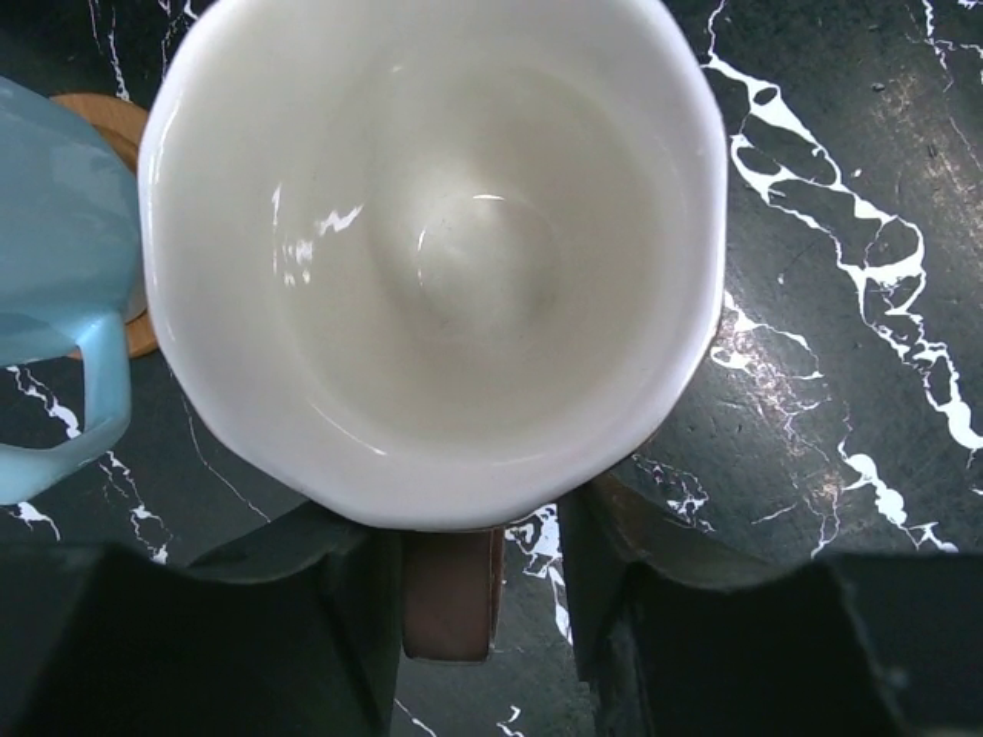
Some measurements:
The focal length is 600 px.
[request] If this photo were cut into a left photo and a right photo, which one, left or right, would the coaster at (117, 118) mostly be missing from?
[reply] right
[request] Say the coaster at (117, 118) is blown leftward. Does it drift toward the middle or the edge of the image?
[reply] the edge
